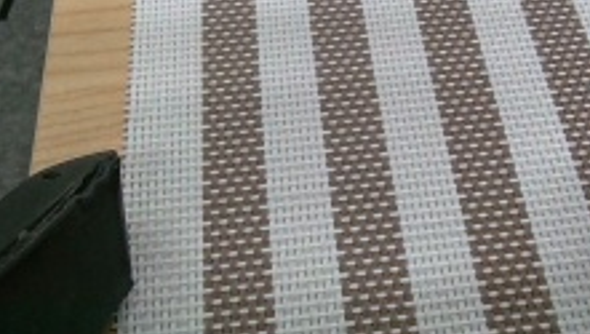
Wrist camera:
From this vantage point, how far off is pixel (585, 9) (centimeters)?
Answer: 11.9cm.
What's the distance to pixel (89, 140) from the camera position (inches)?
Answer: 4.5in.
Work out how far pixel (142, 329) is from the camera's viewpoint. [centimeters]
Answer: 9.8cm.
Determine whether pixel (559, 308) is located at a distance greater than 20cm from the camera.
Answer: No.
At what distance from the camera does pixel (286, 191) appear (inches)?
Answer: 4.2in.
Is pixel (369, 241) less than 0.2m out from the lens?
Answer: Yes.
